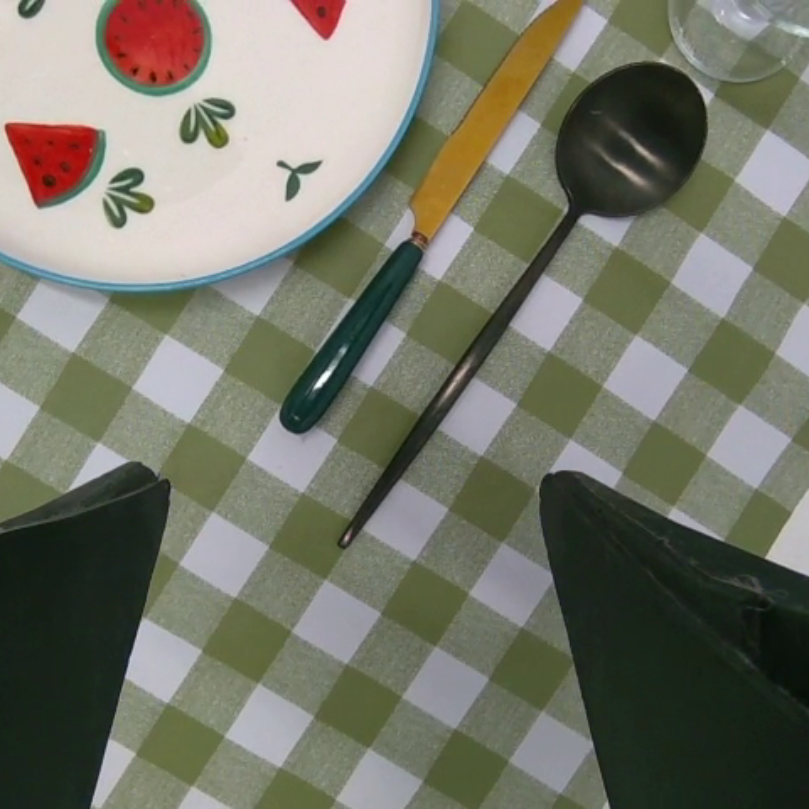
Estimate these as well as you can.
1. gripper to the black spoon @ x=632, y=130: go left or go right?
right
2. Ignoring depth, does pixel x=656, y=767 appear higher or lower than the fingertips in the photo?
lower
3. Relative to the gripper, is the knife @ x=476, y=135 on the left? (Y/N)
N
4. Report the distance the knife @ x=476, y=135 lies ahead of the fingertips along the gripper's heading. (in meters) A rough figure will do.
about 0.15 meters
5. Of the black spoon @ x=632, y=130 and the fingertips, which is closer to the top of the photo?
the black spoon @ x=632, y=130
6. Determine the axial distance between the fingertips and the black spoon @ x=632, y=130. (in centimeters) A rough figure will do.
about 14 centimeters
